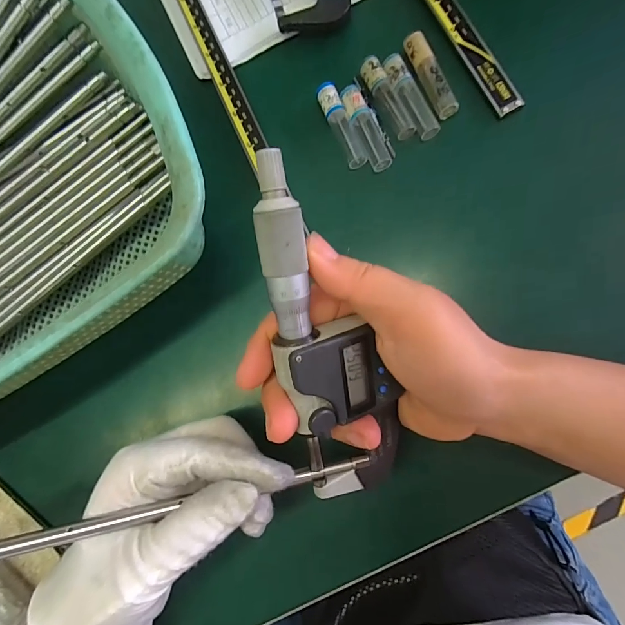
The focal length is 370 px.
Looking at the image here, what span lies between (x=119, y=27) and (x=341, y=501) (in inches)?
11.50

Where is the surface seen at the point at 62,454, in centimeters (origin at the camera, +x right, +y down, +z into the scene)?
(-17.2, 9.8, 25.1)

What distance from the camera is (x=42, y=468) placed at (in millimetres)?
250

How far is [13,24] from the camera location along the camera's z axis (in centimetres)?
20.7

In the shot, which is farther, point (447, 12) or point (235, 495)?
point (447, 12)

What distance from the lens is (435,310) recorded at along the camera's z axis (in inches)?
5.40

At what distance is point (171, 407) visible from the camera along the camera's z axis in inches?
9.92

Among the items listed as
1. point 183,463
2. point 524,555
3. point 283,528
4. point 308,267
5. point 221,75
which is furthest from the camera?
point 524,555

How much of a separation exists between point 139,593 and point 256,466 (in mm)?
65

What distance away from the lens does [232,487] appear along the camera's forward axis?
0.158m

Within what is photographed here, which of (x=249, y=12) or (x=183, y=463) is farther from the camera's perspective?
(x=249, y=12)

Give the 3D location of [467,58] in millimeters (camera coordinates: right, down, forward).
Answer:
(99, -162, 232)

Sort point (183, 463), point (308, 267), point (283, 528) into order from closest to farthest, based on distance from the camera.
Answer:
1. point (308, 267)
2. point (183, 463)
3. point (283, 528)

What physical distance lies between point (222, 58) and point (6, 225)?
0.187 metres

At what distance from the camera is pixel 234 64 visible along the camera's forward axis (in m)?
0.257

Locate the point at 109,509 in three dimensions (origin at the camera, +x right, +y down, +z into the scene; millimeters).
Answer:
(-93, 91, 168)

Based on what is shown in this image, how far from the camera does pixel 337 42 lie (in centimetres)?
26.4

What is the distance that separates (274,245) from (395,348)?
62 mm

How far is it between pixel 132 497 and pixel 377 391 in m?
0.122

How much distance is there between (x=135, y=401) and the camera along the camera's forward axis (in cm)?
25.3

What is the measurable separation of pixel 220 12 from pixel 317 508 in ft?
1.139

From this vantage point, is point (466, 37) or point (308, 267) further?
point (466, 37)

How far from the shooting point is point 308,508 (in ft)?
0.758
